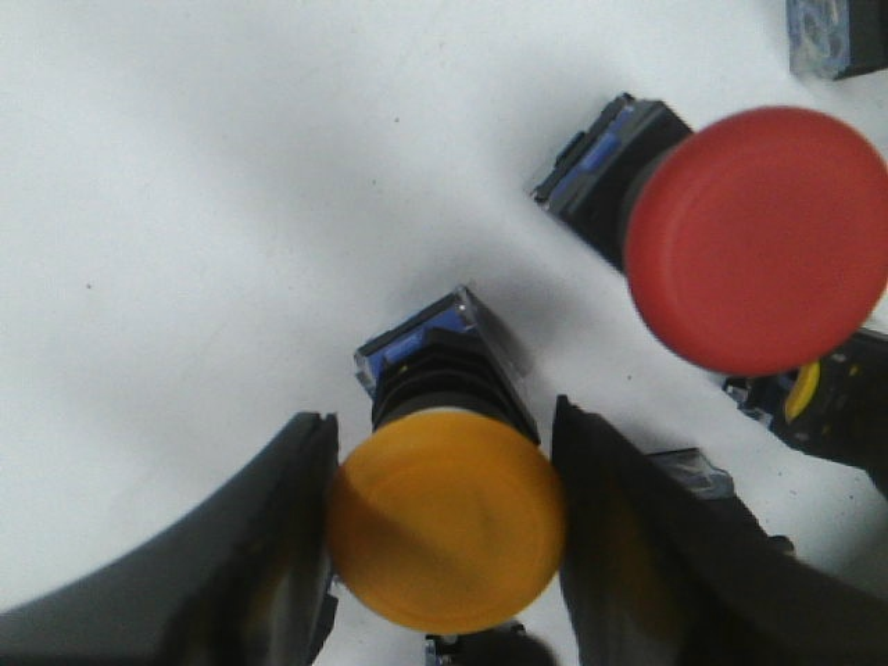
> Can I get the width of the yellow button seen at (446,512)? In centimetres, please. Return JSON.
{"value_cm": 3.6}
> Could you estimate how far the red button seen at (756,239) is from the camera? In centimetres, please. Return JSON.
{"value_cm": 9.4}
> Tell me the distance from the camera to the yellow button seen at (446,512). In centimetres, please. Return JSON.
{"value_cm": 10.1}
